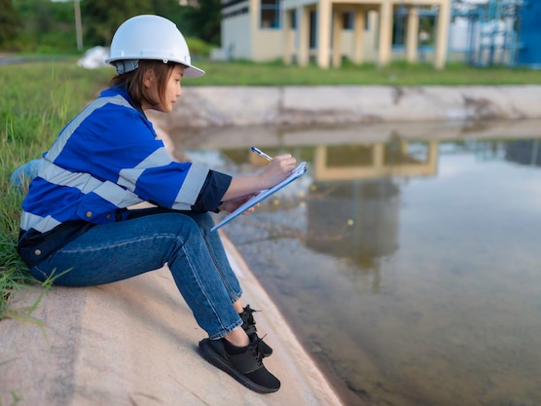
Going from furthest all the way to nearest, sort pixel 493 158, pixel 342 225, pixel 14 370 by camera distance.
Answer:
pixel 493 158
pixel 342 225
pixel 14 370

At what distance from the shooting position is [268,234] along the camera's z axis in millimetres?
4496

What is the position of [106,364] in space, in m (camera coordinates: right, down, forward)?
(-0.50, 0.49, 1.71)

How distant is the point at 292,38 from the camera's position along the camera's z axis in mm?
22651

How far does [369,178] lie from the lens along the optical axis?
6.38 m

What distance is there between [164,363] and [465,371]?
1479 millimetres

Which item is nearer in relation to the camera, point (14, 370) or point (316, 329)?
point (14, 370)

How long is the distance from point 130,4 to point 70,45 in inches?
274

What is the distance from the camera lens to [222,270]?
7.20 ft

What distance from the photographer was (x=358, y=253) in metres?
4.08

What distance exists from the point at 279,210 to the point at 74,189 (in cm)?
319

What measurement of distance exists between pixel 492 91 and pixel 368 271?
362 inches

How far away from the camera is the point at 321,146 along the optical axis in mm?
8282

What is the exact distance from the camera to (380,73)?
1453 centimetres

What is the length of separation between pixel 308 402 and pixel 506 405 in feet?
2.86

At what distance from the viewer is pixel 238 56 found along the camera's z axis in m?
25.4

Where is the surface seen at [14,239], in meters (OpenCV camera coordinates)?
(-1.09, 0.15, 2.38)

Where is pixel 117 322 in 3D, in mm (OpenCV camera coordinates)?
(-544, 425, 1996)

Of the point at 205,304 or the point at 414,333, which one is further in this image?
the point at 414,333

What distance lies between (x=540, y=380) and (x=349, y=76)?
36.6ft

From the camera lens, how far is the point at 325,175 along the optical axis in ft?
21.3

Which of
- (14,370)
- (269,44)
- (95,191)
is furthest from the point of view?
(269,44)

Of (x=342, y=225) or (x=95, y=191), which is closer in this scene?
(x=95, y=191)
